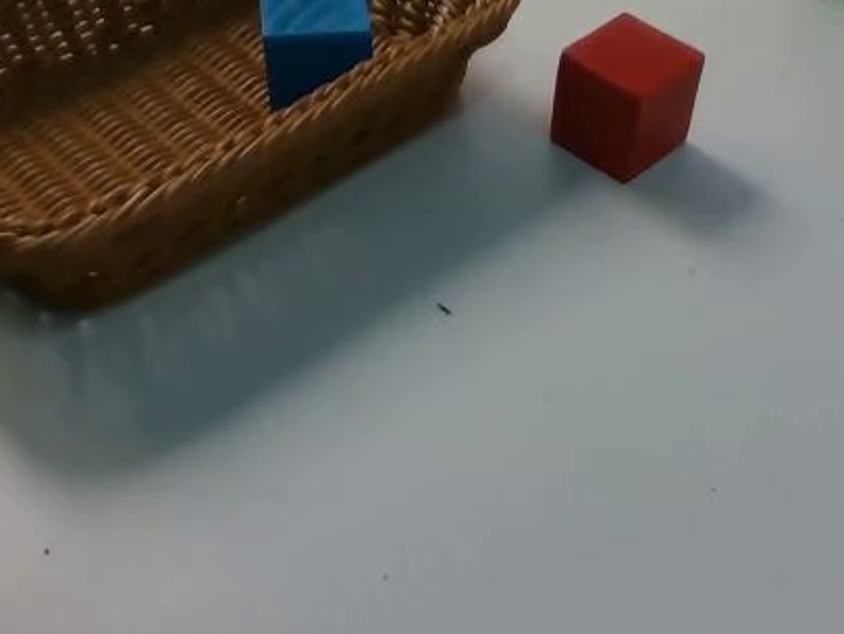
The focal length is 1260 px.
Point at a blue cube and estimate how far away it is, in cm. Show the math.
Pixel: (312, 13)
Opposite edges: (265, 43), (371, 32)
Apparent size = sqrt((371 - 265)^2 + (43 - 32)^2) = 107 px
Physical size: about 4.8 cm
Distance from the camera = focal length * physical size / apparent size = 1260 * 4.8 / 107 = 56.5 cm
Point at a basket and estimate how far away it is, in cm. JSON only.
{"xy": [59, 96], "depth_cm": 63.3}
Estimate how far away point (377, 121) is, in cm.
59.7
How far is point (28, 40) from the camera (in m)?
0.63
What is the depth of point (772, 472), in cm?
49.4
